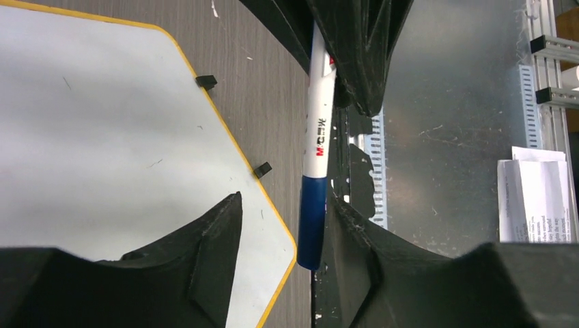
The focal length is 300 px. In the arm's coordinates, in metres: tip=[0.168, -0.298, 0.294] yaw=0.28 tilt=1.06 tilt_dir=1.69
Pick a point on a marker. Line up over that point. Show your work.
Marker: pixel (322, 67)
Going straight down, the gripper lands at: (284, 201)
Offset right in the image: about 0.002 m
Offset up in the image: about 0.047 m
Image right, in the arm's axes = (cos(yaw), sin(yaw)) = (cos(0.28), sin(0.28)) = (0.961, 0.276)
Image up, in the arm's axes = (-sin(yaw), cos(yaw)) = (-0.276, 0.961)
Move = offset right * image right + offset up * image up = 0.002 * (0.961, 0.276) + 0.047 * (-0.276, 0.961) = (-0.011, 0.046) m
Target = tip + move = (0.168, -0.298) + (-0.011, 0.046) = (0.157, -0.252) m
Distance to move = sqrt((-0.011)^2 + 0.046^2) = 0.047 m
Lined up to begin with (within 0.02 m)? 0.047 >= 0.02, so no
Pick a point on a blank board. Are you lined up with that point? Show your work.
Blank board: pixel (123, 160)
Going straight down, the gripper lands at: (284, 201)
Offset right in the image: about -0.106 m
Offset up in the image: about 0.037 m
Image right, in the arm's axes = (cos(yaw), sin(yaw)) = (cos(0.28), sin(0.28)) = (0.961, 0.276)
Image up, in the arm's axes = (-sin(yaw), cos(yaw)) = (-0.276, 0.961)
Move = offset right * image right + offset up * image up = -0.106 * (0.961, 0.276) + 0.037 * (-0.276, 0.961) = (-0.112, 0.006) m
Target = tip + move = (0.168, -0.298) + (-0.112, 0.006) = (0.056, -0.292) m
Distance to move = sqrt((-0.112)^2 + 0.006^2) = 0.112 m
Lined up (within 0.02 m)? 0.112 >= 0.02, so no
